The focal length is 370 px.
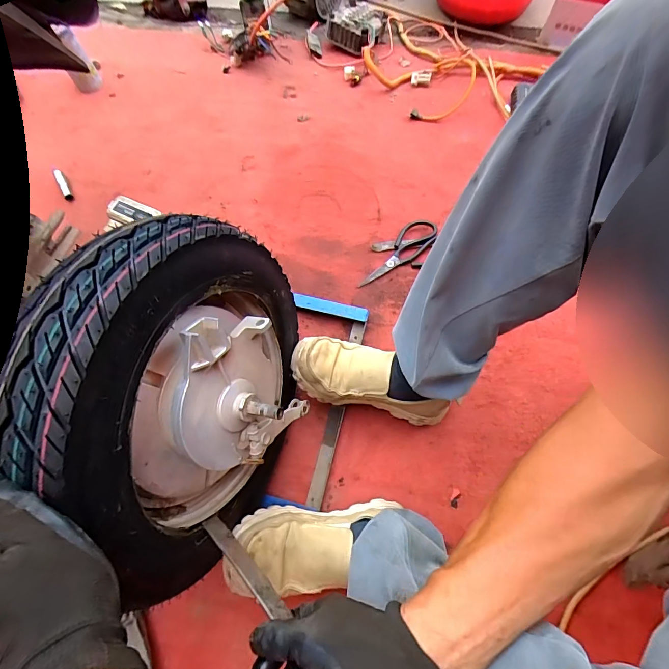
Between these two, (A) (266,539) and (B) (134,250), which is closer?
(B) (134,250)

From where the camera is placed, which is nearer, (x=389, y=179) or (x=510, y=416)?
(x=510, y=416)

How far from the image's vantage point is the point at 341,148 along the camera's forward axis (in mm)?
849

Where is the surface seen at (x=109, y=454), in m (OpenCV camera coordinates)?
(-0.166, 0.088, 0.273)

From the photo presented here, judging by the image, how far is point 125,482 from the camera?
0.292 meters

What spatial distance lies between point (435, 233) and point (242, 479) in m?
0.580

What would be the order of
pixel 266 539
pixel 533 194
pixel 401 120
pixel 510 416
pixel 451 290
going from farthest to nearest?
1. pixel 401 120
2. pixel 510 416
3. pixel 266 539
4. pixel 451 290
5. pixel 533 194

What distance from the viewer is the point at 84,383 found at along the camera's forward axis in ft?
0.815

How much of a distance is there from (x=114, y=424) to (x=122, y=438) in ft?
0.053

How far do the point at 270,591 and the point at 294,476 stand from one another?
252 mm

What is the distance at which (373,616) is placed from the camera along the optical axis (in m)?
0.280

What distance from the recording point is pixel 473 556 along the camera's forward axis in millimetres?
264

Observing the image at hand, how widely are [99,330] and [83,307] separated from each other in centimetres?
1.9

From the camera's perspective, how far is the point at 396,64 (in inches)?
36.76

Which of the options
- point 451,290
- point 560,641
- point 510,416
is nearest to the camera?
point 560,641

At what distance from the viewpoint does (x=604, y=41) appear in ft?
0.782

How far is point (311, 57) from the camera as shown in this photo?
39.82 inches

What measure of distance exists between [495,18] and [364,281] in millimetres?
921

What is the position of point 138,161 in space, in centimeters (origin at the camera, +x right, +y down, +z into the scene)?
(-45.4, -40.1, 85.9)

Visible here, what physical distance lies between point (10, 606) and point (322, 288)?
595 millimetres

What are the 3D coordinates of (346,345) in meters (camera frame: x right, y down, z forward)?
(0.019, 0.018, 0.602)

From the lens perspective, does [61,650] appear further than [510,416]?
No

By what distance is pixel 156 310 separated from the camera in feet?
0.972
